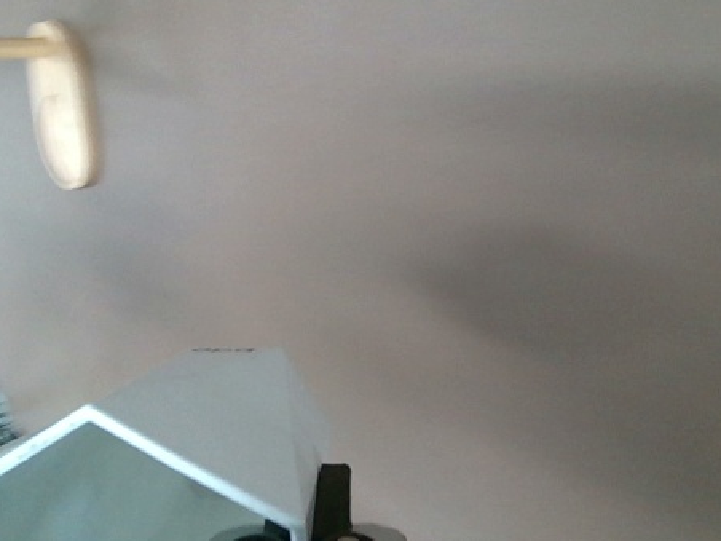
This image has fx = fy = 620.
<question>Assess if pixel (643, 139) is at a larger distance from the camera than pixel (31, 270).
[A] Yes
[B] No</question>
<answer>[B]</answer>
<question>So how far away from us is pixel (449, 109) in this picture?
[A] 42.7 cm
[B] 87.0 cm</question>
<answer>[A]</answer>
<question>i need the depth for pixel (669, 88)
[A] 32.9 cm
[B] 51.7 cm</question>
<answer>[A]</answer>
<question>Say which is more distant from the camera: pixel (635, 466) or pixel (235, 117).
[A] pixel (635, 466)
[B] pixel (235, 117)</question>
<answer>[B]</answer>
